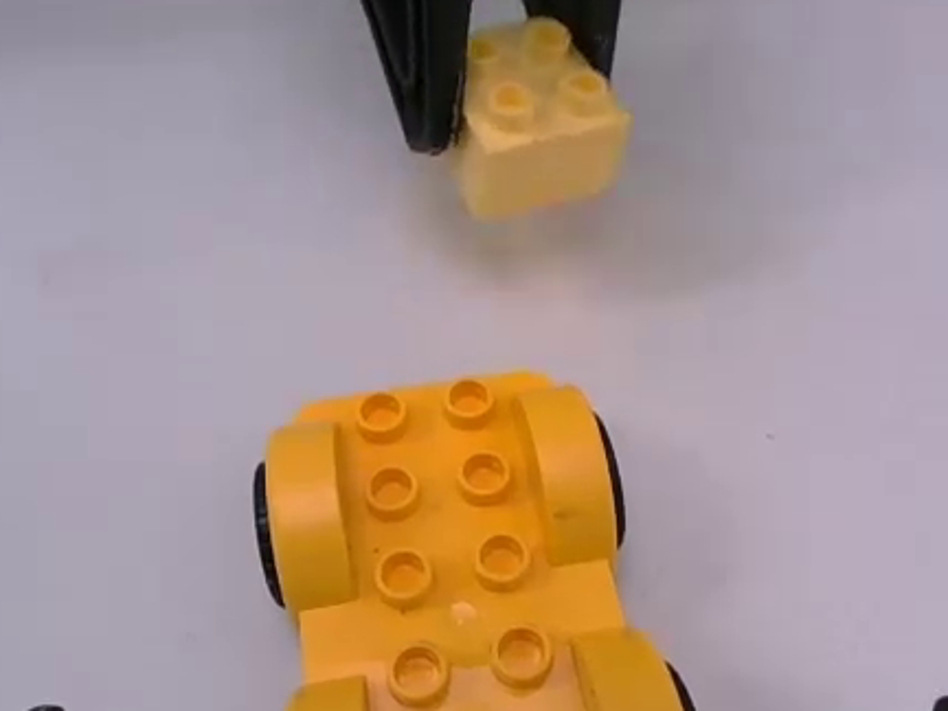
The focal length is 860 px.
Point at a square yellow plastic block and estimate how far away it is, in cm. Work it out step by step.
Location: (545, 130)
Opposite edges: (515, 25), (556, 203)
Apparent size = √((556 − 515)² + (203 − 25)²) = 183 px
Physical size ≈ 3.6 cm
Depth = focal length × physical size / apparent size = 860 × 3.6 / 183 = 16.9 cm
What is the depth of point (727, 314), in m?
0.199
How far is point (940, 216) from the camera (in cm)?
21.7
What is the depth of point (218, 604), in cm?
16.0
